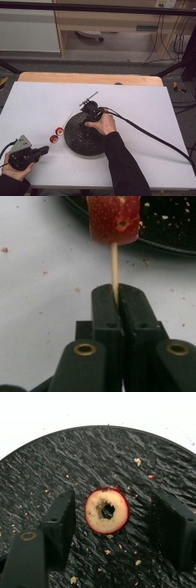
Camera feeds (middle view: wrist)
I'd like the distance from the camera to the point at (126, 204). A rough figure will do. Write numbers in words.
ninety-three millimetres

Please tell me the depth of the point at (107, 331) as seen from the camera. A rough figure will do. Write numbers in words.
seventy-eight millimetres

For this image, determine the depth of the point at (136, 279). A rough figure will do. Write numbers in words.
one hundred seventy-eight millimetres

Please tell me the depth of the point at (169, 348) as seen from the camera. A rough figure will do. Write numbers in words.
seventy-two millimetres

